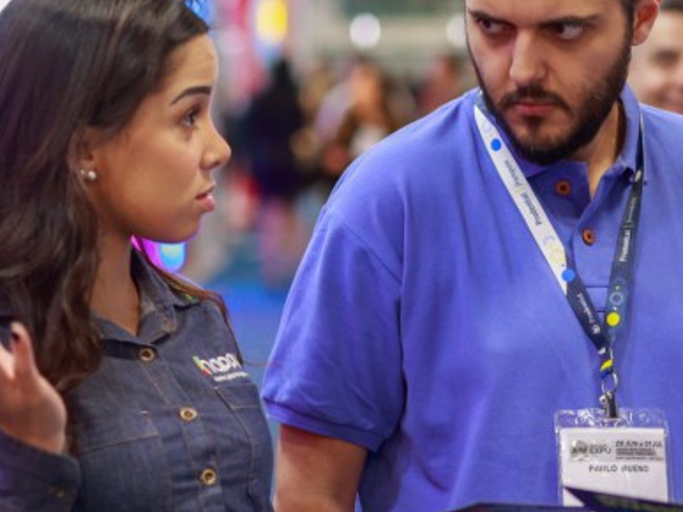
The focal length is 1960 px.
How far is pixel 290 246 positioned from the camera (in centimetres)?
1888

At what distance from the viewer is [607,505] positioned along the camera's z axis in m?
1.46

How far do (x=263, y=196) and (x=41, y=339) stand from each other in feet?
53.1

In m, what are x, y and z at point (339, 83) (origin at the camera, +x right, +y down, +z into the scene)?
(-0.01, -2.01, 23.13)

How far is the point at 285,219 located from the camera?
18.5 m

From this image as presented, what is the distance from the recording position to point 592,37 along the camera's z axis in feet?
6.50

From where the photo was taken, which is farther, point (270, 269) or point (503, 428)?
point (270, 269)

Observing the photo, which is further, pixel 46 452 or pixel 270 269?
pixel 270 269

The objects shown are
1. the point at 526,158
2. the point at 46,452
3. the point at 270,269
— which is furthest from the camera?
the point at 270,269

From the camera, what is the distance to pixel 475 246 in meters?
2.04

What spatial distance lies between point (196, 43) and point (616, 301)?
1.66ft

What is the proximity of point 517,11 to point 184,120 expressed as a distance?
14.1 inches

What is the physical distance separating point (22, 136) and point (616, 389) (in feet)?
2.12

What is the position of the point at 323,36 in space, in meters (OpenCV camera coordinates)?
(-0.37, -4.79, 43.32)

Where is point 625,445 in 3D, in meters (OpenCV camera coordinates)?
(0.29, 0.19, 1.96)

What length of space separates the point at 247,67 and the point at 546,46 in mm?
21071

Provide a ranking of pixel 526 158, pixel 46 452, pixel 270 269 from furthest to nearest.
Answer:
1. pixel 270 269
2. pixel 526 158
3. pixel 46 452

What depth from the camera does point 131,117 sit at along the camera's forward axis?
6.51 feet

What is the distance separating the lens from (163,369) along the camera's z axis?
2001 mm

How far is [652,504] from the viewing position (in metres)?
1.43

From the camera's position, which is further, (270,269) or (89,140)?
(270,269)

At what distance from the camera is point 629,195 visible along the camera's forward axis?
82.4 inches

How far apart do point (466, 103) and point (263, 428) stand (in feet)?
1.37
